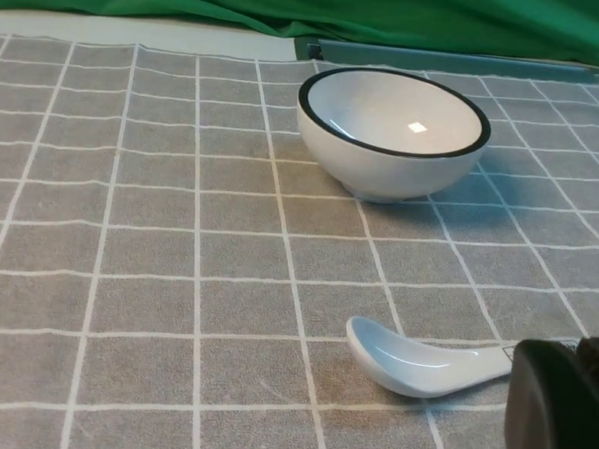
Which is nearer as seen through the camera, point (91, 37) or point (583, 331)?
point (583, 331)

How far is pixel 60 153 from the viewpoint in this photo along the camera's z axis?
1.355 ft

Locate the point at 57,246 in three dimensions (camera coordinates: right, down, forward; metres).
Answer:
(-0.120, 0.011, 0.344)

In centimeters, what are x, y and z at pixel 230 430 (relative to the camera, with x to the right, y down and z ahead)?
(-2.7, 8.0, 26.9)

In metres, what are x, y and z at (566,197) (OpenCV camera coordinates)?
(0.174, -0.018, 0.450)

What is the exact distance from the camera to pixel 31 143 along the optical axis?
41.8 cm

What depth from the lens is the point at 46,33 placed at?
549mm

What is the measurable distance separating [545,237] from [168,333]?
0.23m

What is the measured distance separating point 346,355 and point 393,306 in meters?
0.04

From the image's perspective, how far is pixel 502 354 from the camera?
0.32 metres

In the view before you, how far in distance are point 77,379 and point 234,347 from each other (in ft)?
0.22

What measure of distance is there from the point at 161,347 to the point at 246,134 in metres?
0.20

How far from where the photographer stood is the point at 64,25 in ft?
1.85

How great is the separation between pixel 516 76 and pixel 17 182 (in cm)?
42.7

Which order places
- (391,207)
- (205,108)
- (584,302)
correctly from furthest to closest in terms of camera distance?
(205,108) > (391,207) > (584,302)

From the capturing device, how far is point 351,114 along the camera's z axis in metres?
0.43

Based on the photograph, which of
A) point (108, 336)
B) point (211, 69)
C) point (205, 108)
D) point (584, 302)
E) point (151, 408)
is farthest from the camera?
point (211, 69)

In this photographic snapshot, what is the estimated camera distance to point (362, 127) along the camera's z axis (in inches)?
16.89

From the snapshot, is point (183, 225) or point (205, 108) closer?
point (183, 225)

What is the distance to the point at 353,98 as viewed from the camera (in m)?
0.43

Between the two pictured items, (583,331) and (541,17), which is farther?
(541,17)

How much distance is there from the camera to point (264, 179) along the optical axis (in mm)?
419

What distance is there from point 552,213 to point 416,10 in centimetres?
26.6
